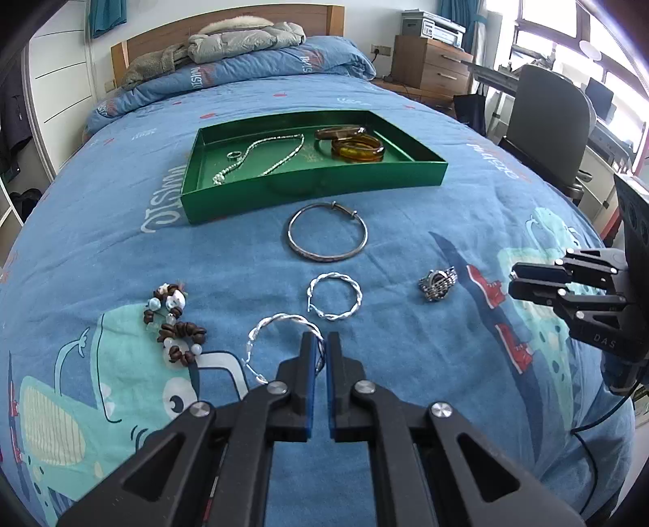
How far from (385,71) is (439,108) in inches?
21.06

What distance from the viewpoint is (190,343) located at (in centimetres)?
15.2

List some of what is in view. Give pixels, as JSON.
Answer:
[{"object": "plain silver bangle", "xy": [327, 237]}, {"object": "twisted silver hoop", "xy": [280, 349]}, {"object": "beaded bracelet", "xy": [177, 322]}]

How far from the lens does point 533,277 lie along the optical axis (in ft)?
0.51

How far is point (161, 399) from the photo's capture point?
0.13 m

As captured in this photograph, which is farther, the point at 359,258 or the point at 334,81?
the point at 334,81

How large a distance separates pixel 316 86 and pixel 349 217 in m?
0.81

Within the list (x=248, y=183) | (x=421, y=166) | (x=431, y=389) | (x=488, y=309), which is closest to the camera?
(x=431, y=389)

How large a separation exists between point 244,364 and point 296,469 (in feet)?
0.25

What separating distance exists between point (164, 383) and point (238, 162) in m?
0.27

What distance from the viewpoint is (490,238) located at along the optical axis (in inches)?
8.95

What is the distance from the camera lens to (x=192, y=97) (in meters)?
0.71

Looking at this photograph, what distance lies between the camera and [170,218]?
0.730 ft

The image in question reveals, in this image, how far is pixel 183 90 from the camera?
31.60 inches

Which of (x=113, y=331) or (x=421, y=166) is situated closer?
(x=113, y=331)

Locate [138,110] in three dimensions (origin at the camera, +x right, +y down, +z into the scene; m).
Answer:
(-0.851, -0.758, 0.731)

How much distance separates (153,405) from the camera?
0.12 meters

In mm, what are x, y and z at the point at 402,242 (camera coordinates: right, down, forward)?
(73, -27, 213)
